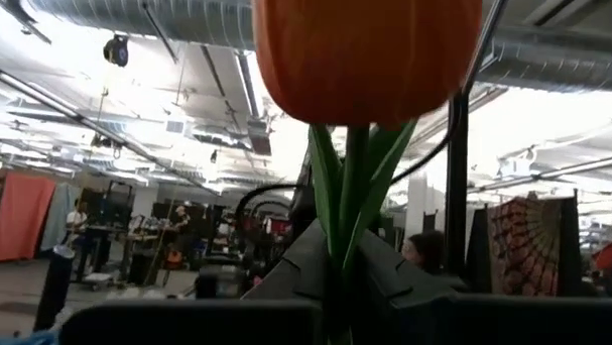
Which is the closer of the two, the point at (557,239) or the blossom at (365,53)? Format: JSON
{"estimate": "blossom at (365,53)"}
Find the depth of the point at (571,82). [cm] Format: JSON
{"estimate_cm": 252.5}
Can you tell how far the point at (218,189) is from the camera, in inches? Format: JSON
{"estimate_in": 219.3}
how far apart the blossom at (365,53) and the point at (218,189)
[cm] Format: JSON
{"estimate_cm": 571.3}
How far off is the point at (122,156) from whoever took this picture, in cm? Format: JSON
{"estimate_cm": 538.3}
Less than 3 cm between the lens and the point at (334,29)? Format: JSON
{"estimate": false}
